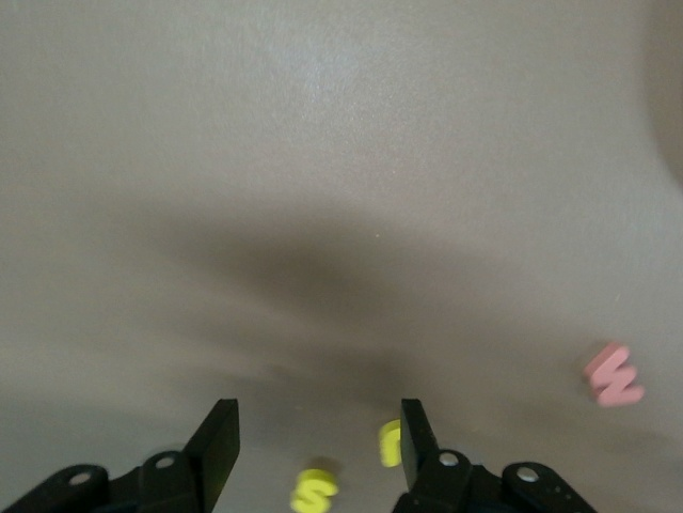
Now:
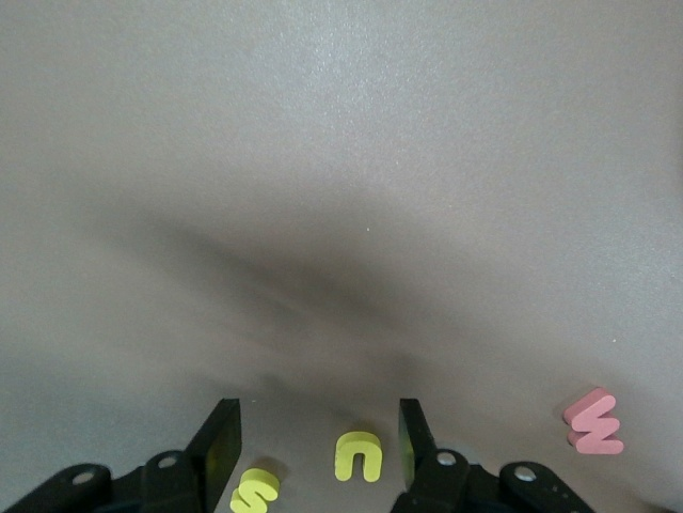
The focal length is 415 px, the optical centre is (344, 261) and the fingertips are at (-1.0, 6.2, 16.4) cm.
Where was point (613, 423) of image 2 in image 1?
[630, 372]
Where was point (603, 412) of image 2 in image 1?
[619, 363]
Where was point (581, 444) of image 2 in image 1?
[602, 398]
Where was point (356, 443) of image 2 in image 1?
[396, 431]
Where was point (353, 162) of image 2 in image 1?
[354, 178]
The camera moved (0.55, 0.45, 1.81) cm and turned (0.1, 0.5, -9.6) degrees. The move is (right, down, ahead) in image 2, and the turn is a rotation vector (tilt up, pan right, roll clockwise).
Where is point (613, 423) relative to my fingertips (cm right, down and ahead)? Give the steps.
Match in image 1: (630, 372)
Lens distortion: small
Corrected for the turn = (630, 372) rotated by (-0.1, -0.5, 9.6) degrees = (602, 418)
Parallax in x = 602 − 613 = -11 px
Pixels from centre = 602 − 344 = 258 px
Depth = (focal length × move right − pixels from centre × move ahead) ÷ parallax = (415 × 0.55 − 258 × 1.81) ÷ (-11) = (228.25 − 466.98) ÷ (-11) = -238.73 ÷ (-11) = 21.7 cm
Right of the camera ≈ 14.2 cm
Down from the camera ≈ 8.6 cm
From the fingertips = (right, down, depth) − fingertips = (14.2, 8.6, 21.7) − (-1.0, 6.2, 16.4) = (15.2, 2.4, 5.3) cm
Would the fingertips close on that exact spot? no
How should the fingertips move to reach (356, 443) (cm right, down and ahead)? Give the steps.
Match in image 1: (396, 431)
Lens distortion: small
Corrected for the turn = (396, 431) rotated by (-0.1, -0.5, 9.6) degrees = (363, 438)
Parallax in x = 363 − 356 = 7 px, too small to triangulate
Depth ≈ 20.4 cm
Right of the camera = (x − centre x) × depth ÷ focal length = (356 − 344) × 20.4 ÷ 415 = 0.6 cm
Down from the camera = (y − centre y) × depth ÷ focal length = (443 − 261) × 20.4 ÷ 415 = 8.9 cm
From the fingertips = (right, down, depth) − fingertips = (0.6, 8.9, 20.4) − (-1.0, 6.2, 16.4) = (1.6, 2.7, 4.0) cm
Would the fingertips close on that exact spot? no
